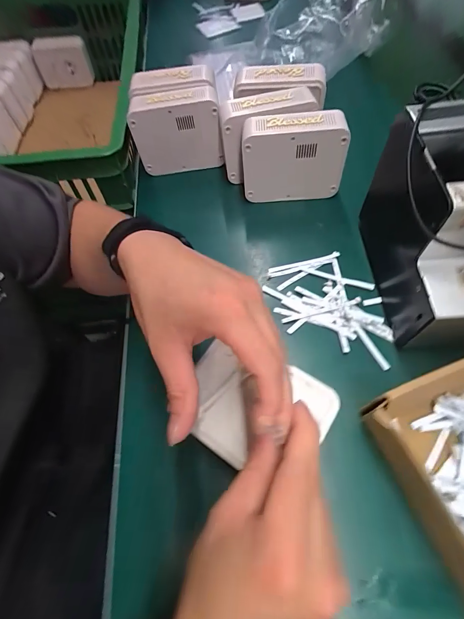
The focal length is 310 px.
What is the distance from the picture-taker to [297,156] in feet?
1.242

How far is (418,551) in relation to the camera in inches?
9.47

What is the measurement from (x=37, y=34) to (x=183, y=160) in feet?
2.289

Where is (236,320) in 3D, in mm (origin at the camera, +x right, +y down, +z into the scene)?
(2, 7, 176)

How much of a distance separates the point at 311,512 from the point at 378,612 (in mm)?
158

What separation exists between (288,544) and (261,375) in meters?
0.082

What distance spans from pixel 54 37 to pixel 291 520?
1.082 meters

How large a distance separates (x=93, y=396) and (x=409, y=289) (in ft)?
1.522

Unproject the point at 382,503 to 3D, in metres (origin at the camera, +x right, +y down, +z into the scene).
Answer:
(0.129, 0.168, 0.264)

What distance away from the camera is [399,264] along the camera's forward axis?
38.8 cm

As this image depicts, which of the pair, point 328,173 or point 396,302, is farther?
point 328,173

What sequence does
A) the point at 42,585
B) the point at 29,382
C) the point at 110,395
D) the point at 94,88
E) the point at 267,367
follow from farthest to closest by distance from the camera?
the point at 94,88, the point at 110,395, the point at 42,585, the point at 29,382, the point at 267,367

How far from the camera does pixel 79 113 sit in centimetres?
87.6

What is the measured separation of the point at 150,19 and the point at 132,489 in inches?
41.15

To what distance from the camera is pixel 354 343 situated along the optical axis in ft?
1.067

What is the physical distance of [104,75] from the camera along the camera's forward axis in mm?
875

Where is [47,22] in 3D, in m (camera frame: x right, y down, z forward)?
(-0.461, -0.716, 0.763)

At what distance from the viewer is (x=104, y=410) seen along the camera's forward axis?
480 millimetres

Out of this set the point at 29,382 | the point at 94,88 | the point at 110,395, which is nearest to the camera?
the point at 29,382

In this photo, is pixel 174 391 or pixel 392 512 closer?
pixel 174 391

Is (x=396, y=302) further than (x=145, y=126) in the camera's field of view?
No

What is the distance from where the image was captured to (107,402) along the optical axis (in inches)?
18.99

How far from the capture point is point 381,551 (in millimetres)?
247
